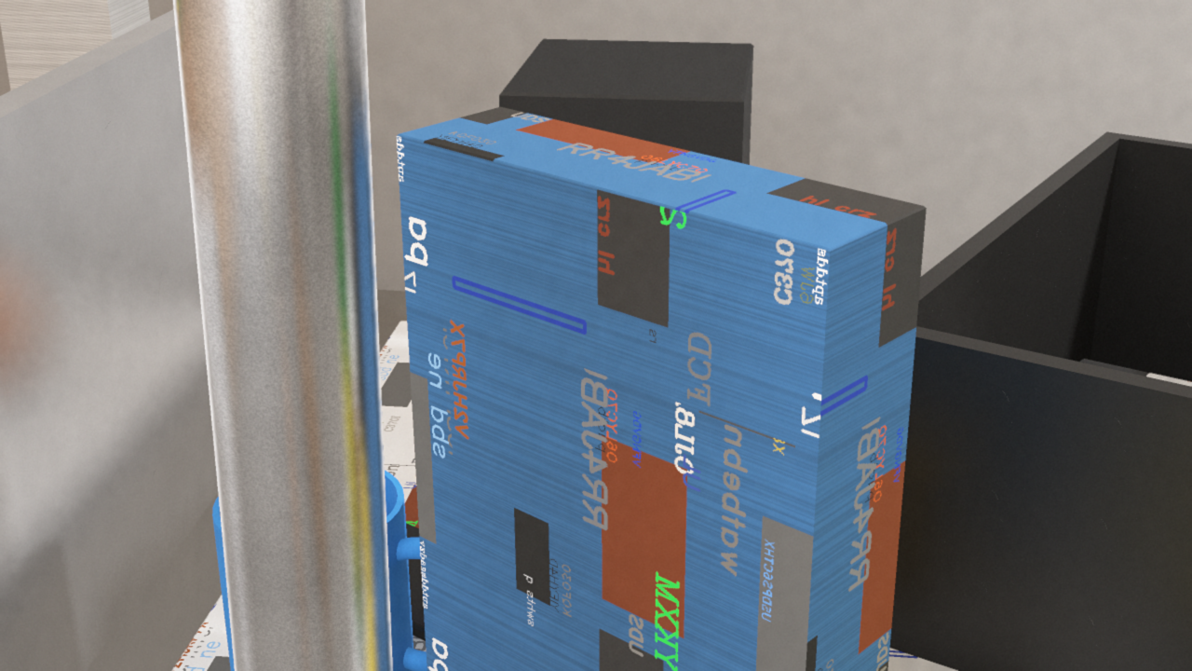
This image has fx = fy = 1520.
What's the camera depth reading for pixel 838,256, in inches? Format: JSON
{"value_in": 18.3}

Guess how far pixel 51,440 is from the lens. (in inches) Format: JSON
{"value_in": 29.7}

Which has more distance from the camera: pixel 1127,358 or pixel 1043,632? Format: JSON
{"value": "pixel 1127,358"}

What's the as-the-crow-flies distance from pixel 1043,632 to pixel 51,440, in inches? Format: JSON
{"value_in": 19.2}

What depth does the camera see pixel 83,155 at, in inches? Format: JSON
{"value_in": 30.5}

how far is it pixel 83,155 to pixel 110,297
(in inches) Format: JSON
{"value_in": 3.2}

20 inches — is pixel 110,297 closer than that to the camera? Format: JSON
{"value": false}

